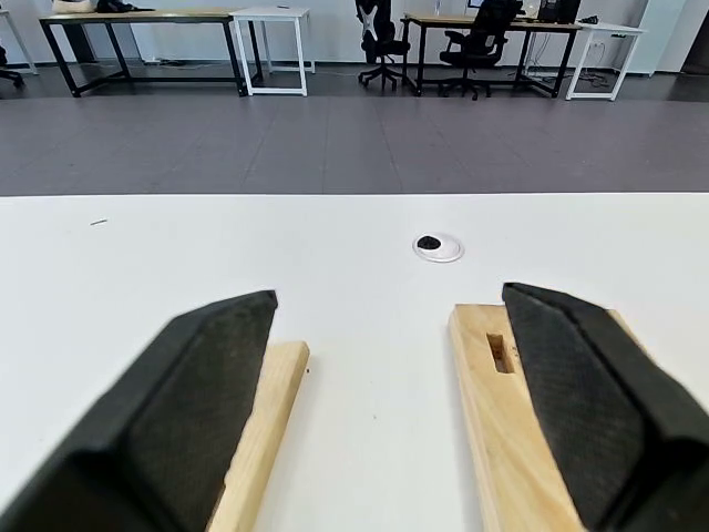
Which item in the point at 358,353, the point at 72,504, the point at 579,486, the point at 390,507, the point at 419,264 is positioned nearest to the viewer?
the point at 72,504

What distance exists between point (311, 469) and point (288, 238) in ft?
0.925

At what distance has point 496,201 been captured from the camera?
0.510 m

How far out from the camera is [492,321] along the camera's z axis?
0.938 ft

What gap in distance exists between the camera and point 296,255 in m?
0.402

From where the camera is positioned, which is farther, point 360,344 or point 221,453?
point 360,344

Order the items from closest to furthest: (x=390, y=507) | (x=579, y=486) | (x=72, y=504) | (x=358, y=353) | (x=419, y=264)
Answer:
(x=72, y=504) < (x=579, y=486) < (x=390, y=507) < (x=358, y=353) < (x=419, y=264)

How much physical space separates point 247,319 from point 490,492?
177 mm

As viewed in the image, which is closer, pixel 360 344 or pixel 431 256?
pixel 360 344

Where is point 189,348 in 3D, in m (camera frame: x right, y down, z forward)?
(-0.033, 0.012, 0.061)

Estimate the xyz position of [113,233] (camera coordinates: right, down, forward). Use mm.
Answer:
(-331, -64, 427)

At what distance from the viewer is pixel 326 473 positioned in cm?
21.8

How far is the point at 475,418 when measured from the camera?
0.225 m

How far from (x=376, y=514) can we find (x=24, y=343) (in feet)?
1.104

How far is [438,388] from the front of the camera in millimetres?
268

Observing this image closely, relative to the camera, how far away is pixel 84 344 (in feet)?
0.976

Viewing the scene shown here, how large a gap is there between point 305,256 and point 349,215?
0.346 ft

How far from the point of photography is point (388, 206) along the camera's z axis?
488 mm

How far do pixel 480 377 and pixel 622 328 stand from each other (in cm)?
19.2

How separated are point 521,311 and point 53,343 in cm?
38.7

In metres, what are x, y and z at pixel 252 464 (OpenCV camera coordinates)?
(-0.073, 0.110, 0.203)

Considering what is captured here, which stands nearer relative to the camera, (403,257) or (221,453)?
(221,453)

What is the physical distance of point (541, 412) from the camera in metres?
0.079
